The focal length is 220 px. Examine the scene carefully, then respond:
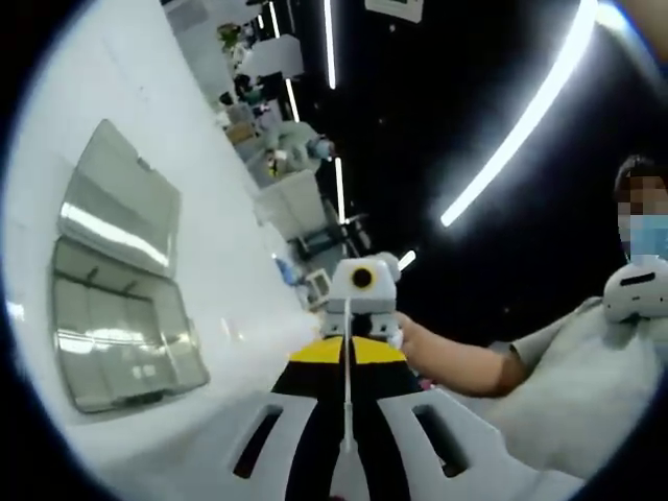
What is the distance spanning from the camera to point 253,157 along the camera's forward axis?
4.647 ft

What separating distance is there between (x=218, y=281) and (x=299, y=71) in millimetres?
4826

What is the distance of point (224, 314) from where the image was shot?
35.3 centimetres

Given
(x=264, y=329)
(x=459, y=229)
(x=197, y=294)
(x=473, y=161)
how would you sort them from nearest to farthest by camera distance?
(x=197, y=294), (x=264, y=329), (x=473, y=161), (x=459, y=229)

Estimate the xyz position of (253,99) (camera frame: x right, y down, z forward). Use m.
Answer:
(-1.466, -2.313, 2.833)

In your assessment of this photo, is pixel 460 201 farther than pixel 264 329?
Yes

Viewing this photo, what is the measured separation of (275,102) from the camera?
11.798 feet

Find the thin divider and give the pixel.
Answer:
[346,386]

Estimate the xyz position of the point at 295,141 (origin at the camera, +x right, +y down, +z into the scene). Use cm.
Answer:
(-36.9, -78.1, 156.5)

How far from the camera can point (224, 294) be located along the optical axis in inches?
15.50

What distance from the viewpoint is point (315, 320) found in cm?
135.9

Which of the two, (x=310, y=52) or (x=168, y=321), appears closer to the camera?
(x=168, y=321)

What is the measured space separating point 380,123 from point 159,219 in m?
4.095

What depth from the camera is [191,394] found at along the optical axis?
0.536 feet

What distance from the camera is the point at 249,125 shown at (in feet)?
8.358

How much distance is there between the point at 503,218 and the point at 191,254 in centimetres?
295.9

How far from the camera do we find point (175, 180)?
13.71 inches

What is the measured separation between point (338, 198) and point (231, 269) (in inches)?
194.94
